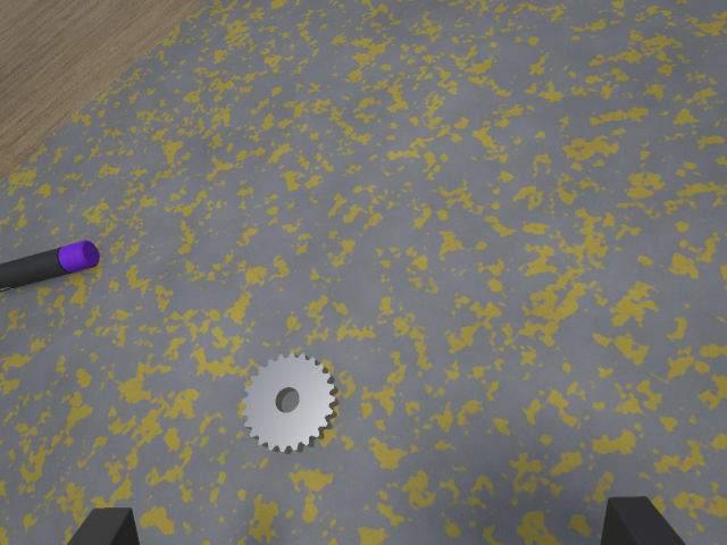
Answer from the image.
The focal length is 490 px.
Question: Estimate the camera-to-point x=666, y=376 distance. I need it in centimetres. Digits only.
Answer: 19.2

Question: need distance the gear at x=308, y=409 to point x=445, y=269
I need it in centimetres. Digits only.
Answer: 9.0

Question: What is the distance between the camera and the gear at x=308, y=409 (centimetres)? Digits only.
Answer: 21.0

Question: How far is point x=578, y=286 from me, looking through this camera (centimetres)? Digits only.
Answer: 21.6

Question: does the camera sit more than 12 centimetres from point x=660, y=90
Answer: Yes.

